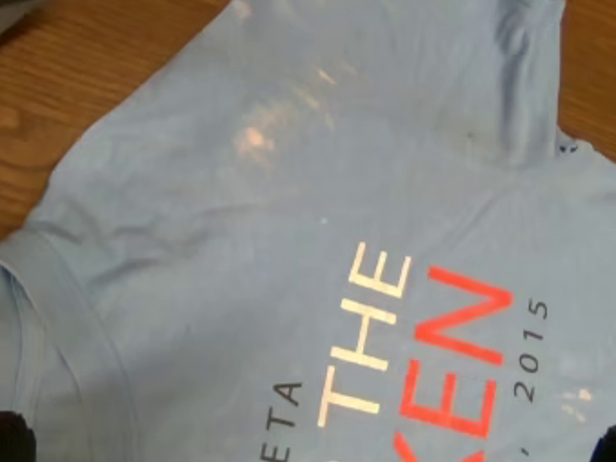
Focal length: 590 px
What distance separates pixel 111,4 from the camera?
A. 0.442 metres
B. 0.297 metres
B. 0.297 metres
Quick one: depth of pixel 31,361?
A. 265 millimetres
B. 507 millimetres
A. 265 millimetres
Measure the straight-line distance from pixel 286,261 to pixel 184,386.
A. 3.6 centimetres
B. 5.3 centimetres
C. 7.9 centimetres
C. 7.9 centimetres
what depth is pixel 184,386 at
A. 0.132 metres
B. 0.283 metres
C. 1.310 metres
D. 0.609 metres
B. 0.283 metres
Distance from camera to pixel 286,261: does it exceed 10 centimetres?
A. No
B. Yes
B. Yes
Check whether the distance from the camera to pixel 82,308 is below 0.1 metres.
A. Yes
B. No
B. No
